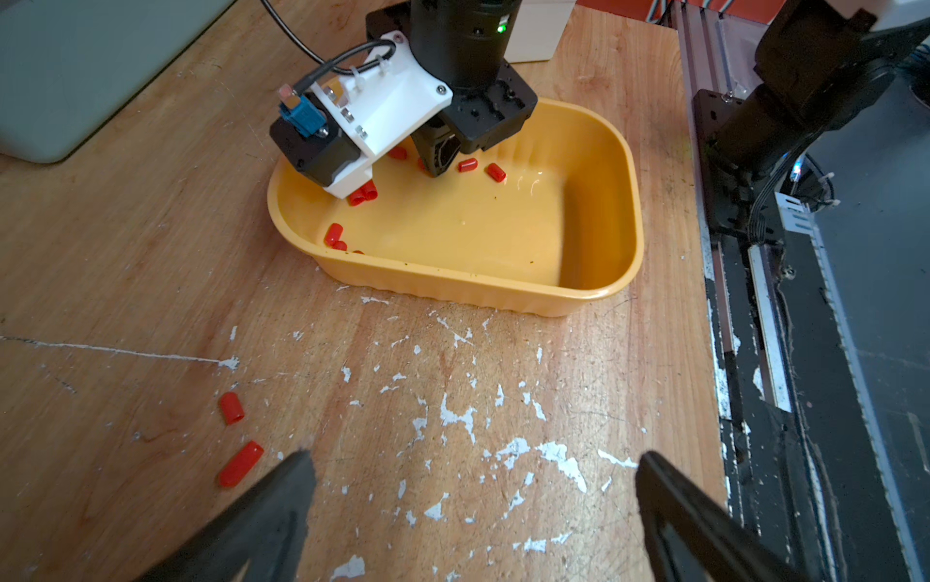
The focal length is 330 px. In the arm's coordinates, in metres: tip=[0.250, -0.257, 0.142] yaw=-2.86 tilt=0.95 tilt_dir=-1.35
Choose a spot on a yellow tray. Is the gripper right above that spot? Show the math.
Yellow tray: pixel (531, 243)
Spot straight below the gripper: (451, 465)
Error right in the picture ≈ 0.065 m
Error up in the picture ≈ 0.159 m
Picture right, in the arm's axes = (cos(yaw), sin(yaw)) = (cos(-2.86), sin(-2.86)) = (-0.961, -0.278)
Picture up, in the arm's axes = (-sin(yaw), cos(yaw)) = (0.278, -0.961)
Move = error right · picture right + error up · picture up = 0.065 · (-0.961, -0.278) + 0.159 · (0.278, -0.961) = (-0.018, -0.171) m
Goal = tip + move = (0.250, -0.257) + (-0.018, -0.171) = (0.232, -0.428) m
Distance to move = √((-0.018)² + (-0.171)²) = 0.172 m
Lined up (within 0.02 m)? 0.172 ≥ 0.02, so no
